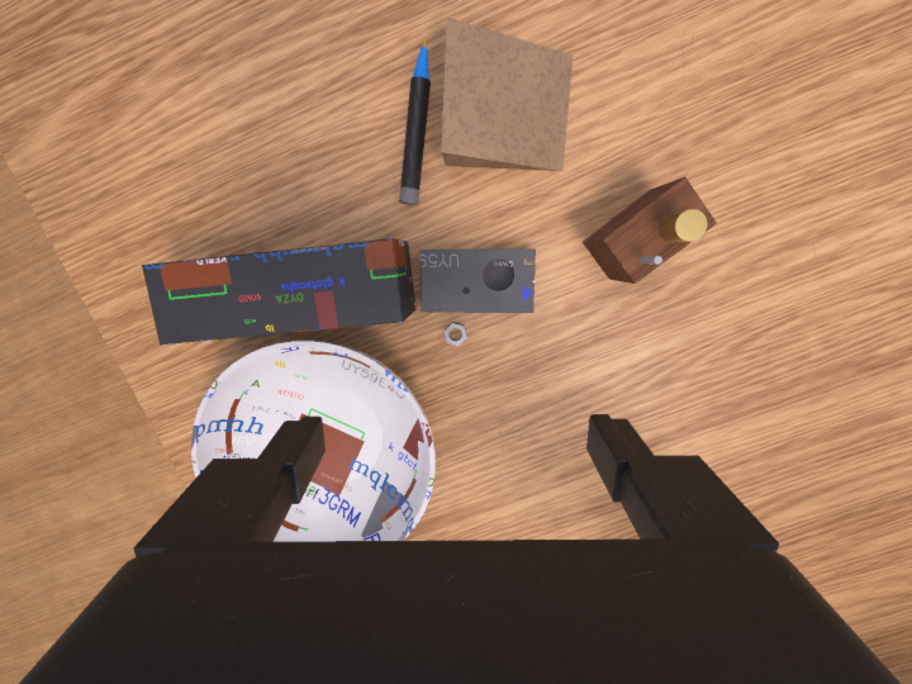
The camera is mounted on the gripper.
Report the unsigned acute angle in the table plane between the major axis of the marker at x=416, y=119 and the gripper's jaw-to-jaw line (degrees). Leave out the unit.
83
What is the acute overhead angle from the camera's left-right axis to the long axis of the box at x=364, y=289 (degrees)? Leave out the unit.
6
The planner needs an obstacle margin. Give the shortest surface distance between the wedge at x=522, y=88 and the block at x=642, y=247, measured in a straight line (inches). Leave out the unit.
2
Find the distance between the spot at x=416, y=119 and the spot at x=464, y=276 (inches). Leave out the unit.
4
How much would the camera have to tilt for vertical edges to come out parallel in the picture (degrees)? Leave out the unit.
79
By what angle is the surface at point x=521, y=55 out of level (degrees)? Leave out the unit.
28
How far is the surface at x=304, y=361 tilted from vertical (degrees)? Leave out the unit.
51
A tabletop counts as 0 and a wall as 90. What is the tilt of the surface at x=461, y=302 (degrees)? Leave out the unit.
0
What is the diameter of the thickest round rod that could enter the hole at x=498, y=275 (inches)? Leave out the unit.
1
